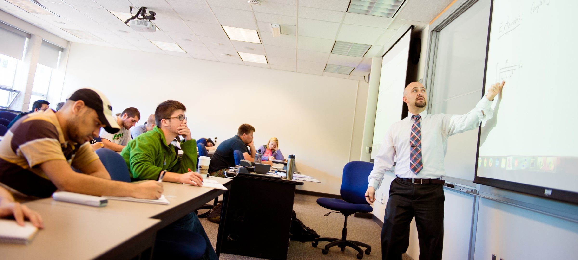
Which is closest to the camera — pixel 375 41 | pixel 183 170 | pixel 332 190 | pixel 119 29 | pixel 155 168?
pixel 155 168

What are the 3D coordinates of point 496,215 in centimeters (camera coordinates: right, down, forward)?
(137, 56, 207)

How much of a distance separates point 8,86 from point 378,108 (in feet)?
24.6

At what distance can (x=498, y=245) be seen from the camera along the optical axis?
2018 mm

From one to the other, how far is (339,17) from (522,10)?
267cm

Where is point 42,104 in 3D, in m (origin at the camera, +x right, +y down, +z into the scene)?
(-3.75, -0.38, 4.79)

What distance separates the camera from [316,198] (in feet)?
23.9

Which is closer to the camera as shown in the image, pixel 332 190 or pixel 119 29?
pixel 119 29

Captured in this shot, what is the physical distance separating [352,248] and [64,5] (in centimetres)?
580

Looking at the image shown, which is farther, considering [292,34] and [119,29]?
[119,29]

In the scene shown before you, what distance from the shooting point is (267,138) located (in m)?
7.69

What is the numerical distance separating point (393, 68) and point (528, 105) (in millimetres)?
3332

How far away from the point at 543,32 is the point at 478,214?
131 cm

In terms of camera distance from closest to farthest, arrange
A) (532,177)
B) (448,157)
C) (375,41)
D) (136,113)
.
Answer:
(532,177) → (448,157) → (136,113) → (375,41)

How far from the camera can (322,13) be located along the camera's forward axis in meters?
4.22

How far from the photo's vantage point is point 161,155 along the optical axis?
2109mm

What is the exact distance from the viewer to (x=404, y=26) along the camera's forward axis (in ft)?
14.3

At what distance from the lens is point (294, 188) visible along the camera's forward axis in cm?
294

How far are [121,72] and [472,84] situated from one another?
7.65m

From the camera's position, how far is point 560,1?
1.54 metres

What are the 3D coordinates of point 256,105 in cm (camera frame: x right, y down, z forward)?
(-80, -59, 773)

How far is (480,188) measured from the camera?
2.30 metres

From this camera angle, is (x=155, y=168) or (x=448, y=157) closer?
(x=155, y=168)
